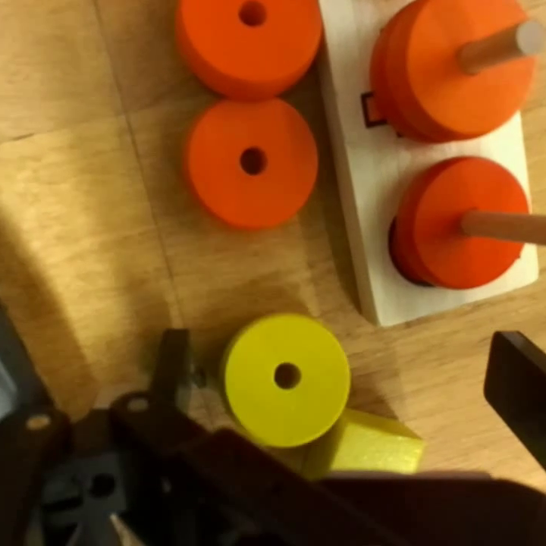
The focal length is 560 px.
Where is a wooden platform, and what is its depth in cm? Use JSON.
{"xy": [381, 160], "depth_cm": 15.4}
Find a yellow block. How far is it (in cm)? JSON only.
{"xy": [283, 362], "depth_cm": 15.0}
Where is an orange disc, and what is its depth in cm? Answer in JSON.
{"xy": [250, 150], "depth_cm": 15.2}
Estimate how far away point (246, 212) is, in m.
0.15
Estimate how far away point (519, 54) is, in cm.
11.4
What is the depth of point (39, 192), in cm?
14.9
